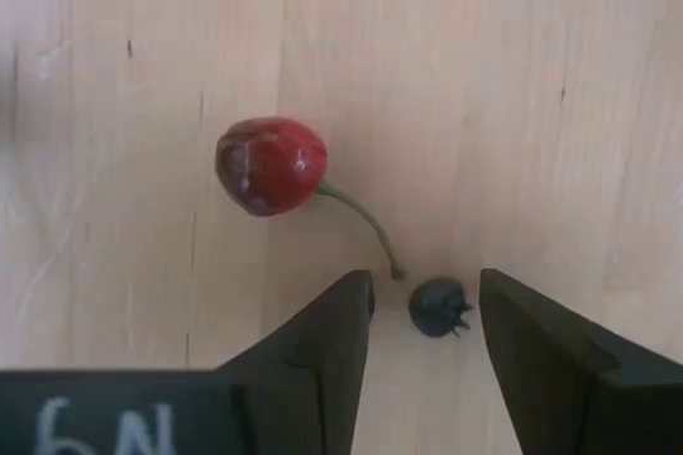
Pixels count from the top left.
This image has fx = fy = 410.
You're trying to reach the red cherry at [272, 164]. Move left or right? left
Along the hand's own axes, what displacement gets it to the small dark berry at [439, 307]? 0.2 inches to the right / 0.1 inches down / 0.1 inches back
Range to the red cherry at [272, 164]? approx. 3.3 inches
